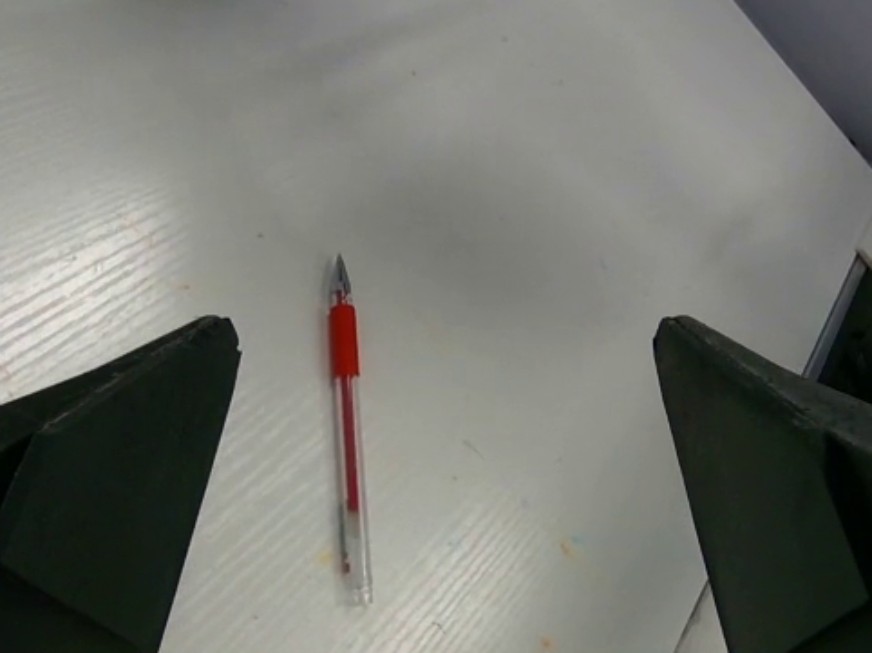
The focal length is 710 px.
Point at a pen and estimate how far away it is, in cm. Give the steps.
Position in the image: (344, 322)
Edge pixels: (338, 255), (358, 602)
Apparent size = sqrt((358 - 338)**2 + (602 - 255)**2) = 348 px
Real size ~ 13.4 cm
Depth = focal length * real size / apparent size = 710 * 13.4 / 348 = 27.3 cm
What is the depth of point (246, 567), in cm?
23.6
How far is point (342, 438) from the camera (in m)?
0.272
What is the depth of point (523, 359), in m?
0.335
